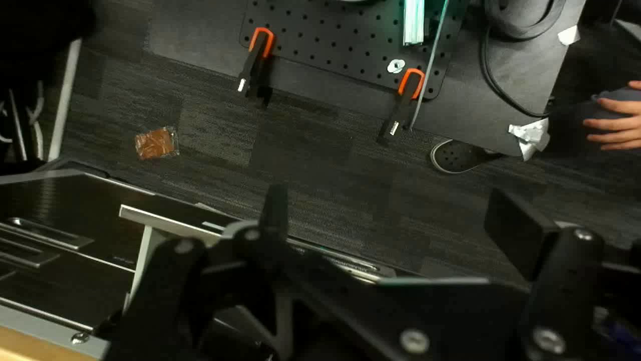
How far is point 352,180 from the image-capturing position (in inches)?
53.72

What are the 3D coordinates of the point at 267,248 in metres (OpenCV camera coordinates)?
(-0.016, 0.019, 0.106)

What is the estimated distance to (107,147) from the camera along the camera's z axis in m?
1.452

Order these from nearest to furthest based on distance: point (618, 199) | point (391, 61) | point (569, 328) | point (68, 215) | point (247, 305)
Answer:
point (569, 328)
point (247, 305)
point (391, 61)
point (68, 215)
point (618, 199)

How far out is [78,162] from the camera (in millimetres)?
1451

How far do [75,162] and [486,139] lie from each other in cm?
151.3

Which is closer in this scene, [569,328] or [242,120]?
[569,328]

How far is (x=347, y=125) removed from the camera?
52.99 inches

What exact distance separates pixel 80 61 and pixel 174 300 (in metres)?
1.710

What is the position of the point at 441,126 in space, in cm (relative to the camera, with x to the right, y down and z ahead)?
(17.8, -8.3, 55.1)

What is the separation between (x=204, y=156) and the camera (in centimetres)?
141.5

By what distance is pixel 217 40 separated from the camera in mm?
587

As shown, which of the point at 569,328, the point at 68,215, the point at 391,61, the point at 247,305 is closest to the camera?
the point at 569,328

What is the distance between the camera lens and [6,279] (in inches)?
23.84

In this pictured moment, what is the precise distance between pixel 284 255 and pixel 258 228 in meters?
0.022

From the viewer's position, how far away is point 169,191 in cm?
144.1

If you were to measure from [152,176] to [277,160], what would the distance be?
50.3 cm

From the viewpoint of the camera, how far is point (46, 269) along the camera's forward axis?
0.666 meters

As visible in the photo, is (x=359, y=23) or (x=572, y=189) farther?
(x=572, y=189)

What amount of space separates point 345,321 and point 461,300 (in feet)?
0.106

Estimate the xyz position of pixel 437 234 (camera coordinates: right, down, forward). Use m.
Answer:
(0.422, 0.191, 1.346)

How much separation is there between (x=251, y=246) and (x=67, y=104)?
1717 mm

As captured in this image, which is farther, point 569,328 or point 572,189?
point 572,189
